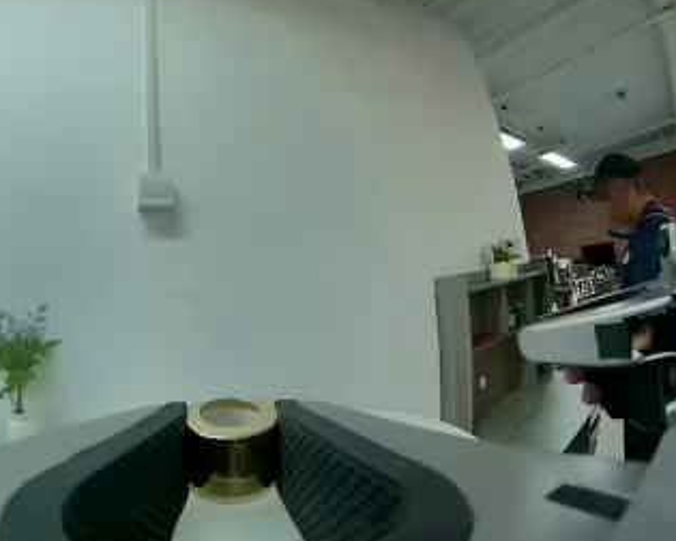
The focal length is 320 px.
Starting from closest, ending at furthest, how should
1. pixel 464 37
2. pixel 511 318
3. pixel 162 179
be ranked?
pixel 162 179 < pixel 511 318 < pixel 464 37

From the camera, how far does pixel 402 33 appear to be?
4.869ft

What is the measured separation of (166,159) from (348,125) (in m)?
0.664

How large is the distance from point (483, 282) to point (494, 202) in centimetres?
49.4

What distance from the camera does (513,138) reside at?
328.5 centimetres

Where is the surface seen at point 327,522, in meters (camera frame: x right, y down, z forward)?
(0.002, 0.069, 0.080)

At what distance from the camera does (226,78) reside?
2.745 feet

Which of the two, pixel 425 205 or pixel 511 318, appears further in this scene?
pixel 511 318

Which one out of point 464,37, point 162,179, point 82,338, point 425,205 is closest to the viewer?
point 82,338

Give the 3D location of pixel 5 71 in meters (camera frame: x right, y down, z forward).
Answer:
(-0.796, -0.519, 0.439)

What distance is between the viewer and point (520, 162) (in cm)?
364.9

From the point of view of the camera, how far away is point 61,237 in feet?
1.756

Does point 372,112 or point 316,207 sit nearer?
point 316,207

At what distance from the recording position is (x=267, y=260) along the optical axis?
2.816 ft

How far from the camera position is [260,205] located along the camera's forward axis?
86.2 centimetres

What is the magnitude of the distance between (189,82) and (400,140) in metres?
0.832

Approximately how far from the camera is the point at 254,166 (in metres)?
0.863

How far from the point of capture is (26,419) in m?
0.356

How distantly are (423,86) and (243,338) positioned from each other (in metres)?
1.409

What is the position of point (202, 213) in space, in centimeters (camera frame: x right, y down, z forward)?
(-33.4, -14.4, 75.7)

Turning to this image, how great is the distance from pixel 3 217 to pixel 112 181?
27.7 cm

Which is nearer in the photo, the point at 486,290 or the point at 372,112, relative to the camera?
the point at 372,112

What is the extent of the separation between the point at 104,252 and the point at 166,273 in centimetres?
15.7
